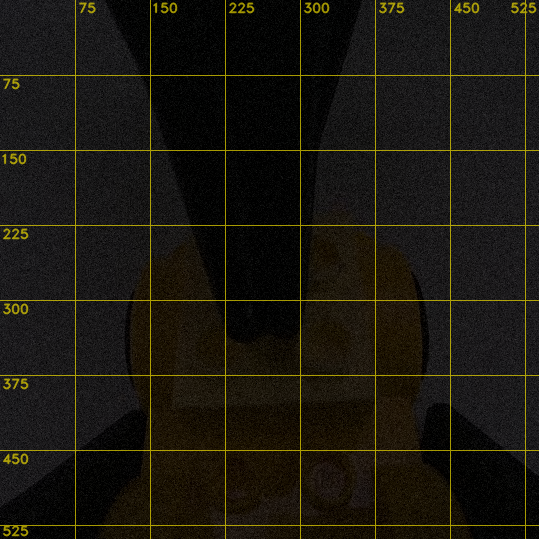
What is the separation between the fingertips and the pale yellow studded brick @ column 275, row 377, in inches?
1.3 inches
